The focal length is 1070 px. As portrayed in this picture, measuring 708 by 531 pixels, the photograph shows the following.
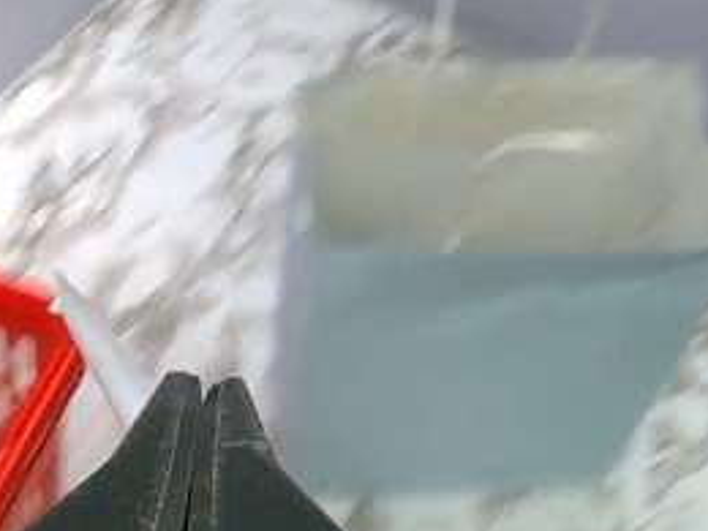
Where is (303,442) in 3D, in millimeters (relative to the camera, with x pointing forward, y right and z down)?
(634, -31, 105)

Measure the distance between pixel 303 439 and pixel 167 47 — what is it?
0.445m

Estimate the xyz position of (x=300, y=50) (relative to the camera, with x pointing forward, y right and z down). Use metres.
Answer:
(0.946, -0.049, -0.191)

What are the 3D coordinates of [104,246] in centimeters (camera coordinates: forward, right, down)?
(80.1, -19.1, -1.5)

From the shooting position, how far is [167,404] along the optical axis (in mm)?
128

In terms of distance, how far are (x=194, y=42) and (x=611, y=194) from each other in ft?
1.437

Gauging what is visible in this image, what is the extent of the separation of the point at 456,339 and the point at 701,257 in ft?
0.403

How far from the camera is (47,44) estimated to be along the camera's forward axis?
3.007 feet

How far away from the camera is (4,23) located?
0.846 meters

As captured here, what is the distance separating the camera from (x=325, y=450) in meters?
0.646

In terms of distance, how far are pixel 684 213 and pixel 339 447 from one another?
0.238 meters

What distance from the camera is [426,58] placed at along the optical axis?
954mm

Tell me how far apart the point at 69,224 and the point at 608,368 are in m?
0.425

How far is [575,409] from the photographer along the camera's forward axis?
63.8 centimetres

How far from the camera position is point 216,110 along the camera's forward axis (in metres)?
0.895

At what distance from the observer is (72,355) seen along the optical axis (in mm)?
464

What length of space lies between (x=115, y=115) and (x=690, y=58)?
49.0 centimetres

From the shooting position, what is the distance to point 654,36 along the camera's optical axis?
93.7 cm
